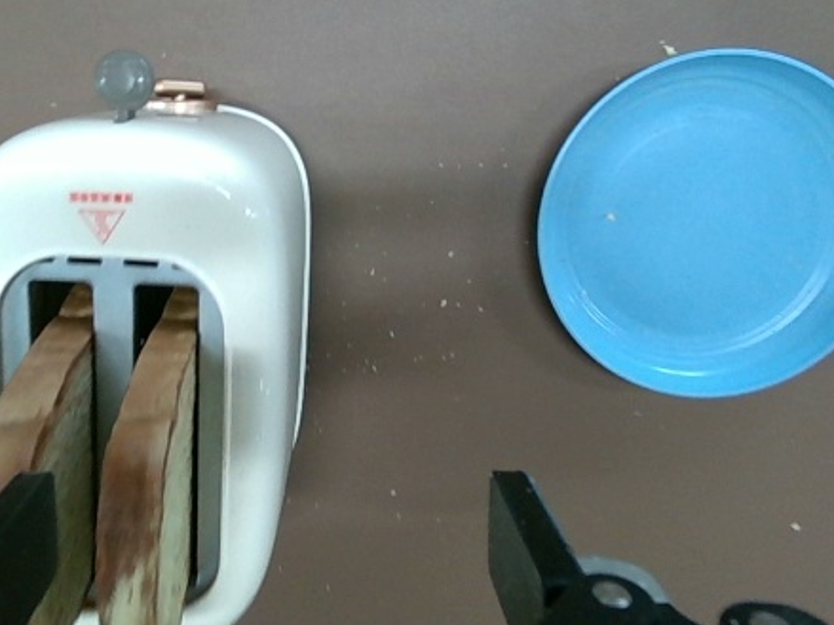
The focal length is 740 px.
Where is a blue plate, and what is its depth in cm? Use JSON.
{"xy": [722, 206], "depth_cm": 42.5}
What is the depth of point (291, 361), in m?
0.33
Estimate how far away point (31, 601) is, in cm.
13.7
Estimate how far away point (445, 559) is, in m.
0.47
